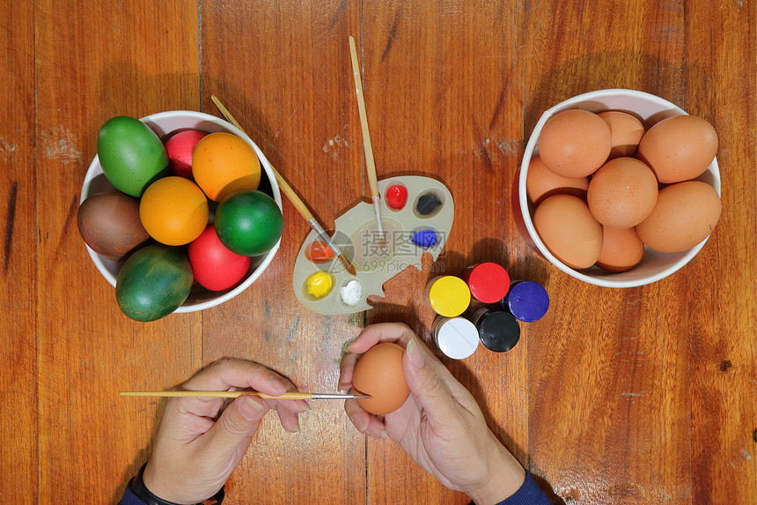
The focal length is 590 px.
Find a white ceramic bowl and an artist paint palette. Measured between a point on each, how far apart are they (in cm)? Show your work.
White ceramic bowl: pixel (165, 129), depth ≈ 44.3 cm
Artist paint palette: pixel (366, 246), depth ≈ 49.5 cm
Gap in the image plane ≈ 17.4 cm
Depth gap = 49.5 − 44.3 = 5.2 cm
Distance = √(gap in the image plane² + depth gap²) = √(17.4² + 5.2²) = 18.2 cm
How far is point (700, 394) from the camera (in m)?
0.51
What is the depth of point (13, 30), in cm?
49.2
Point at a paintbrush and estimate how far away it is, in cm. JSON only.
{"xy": [243, 393], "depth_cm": 46.2}
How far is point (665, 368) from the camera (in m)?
0.51
